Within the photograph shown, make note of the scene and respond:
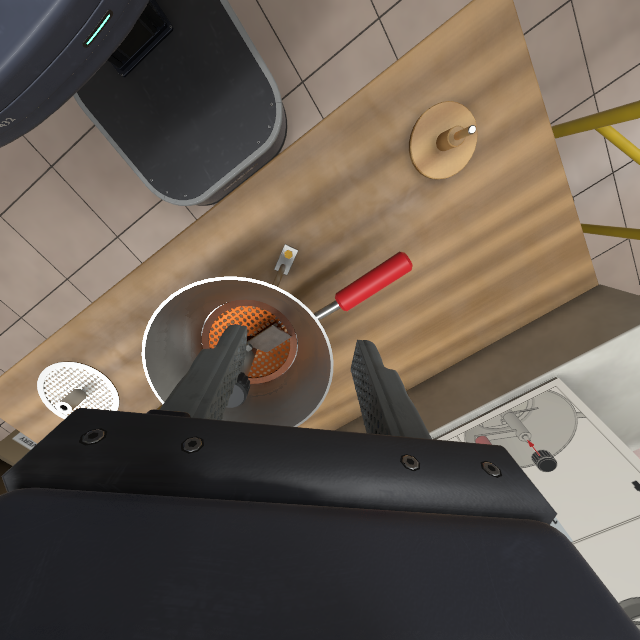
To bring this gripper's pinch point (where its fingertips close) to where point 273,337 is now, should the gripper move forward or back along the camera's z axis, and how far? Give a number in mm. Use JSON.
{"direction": "forward", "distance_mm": 185}

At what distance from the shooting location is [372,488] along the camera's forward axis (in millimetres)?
61

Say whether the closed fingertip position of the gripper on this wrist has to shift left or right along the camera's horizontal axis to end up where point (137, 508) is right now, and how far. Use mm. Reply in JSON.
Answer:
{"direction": "left", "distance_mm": 21}

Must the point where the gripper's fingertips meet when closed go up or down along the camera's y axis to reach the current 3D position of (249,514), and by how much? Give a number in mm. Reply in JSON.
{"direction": "down", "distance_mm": 19}

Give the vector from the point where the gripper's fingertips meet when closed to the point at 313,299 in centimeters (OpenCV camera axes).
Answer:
(0.1, -4.6, 25.7)

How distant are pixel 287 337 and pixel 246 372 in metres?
0.07

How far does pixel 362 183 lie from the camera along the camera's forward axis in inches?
14.35

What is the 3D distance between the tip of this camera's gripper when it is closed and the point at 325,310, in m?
0.14

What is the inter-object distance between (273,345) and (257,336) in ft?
0.12

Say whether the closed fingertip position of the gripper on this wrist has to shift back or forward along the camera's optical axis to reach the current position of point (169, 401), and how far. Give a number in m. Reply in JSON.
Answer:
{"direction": "back", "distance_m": 0.069}

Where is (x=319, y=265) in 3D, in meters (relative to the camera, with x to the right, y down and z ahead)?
(-0.001, -0.075, 0.402)

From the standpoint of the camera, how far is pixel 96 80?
2.507ft

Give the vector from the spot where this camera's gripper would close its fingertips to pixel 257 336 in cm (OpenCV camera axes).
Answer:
(-6.0, 0.3, 16.8)

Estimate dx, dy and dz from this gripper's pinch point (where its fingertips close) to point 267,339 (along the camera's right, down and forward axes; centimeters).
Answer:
(-5.2, 0.7, 18.3)

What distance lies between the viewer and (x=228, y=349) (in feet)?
0.43

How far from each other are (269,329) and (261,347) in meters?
0.04

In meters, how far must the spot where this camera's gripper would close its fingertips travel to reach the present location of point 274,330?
0.18

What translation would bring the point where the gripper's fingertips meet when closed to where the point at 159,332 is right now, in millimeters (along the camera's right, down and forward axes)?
(-161, -2, 148)

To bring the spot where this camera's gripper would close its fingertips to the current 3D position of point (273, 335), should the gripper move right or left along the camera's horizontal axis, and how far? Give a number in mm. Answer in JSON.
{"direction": "left", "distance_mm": 44}

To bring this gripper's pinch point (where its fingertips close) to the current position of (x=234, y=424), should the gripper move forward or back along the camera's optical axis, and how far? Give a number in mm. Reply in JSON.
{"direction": "back", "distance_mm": 91}
